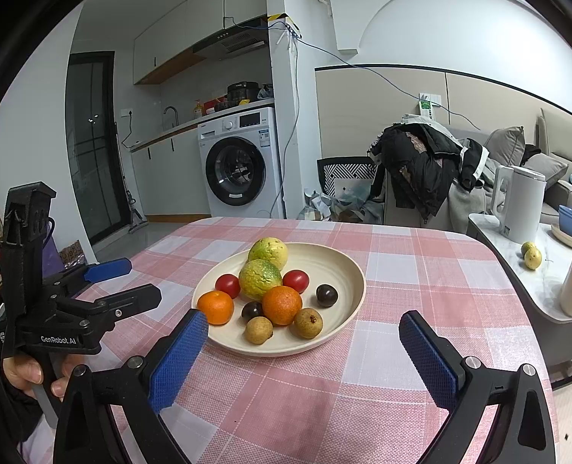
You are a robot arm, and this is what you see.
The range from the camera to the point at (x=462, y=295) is 8.3in.
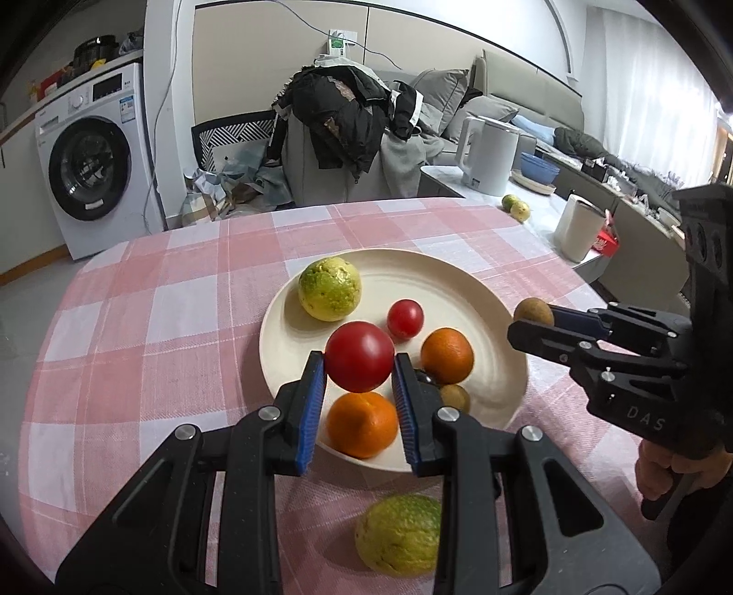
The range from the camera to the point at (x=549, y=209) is 29.4in.
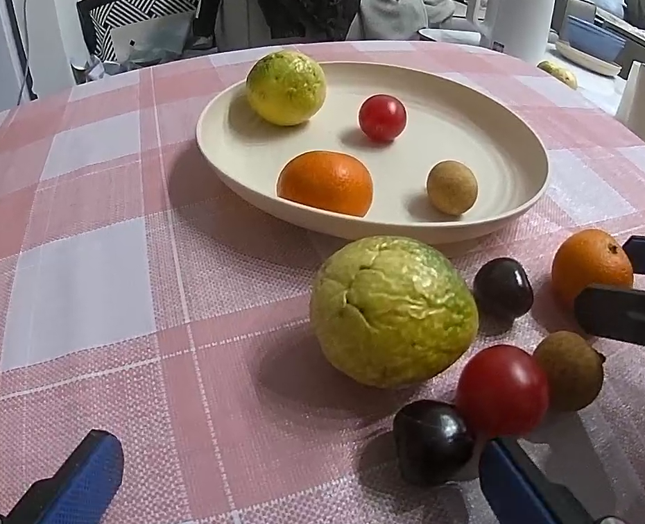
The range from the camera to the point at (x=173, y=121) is 11.3in.
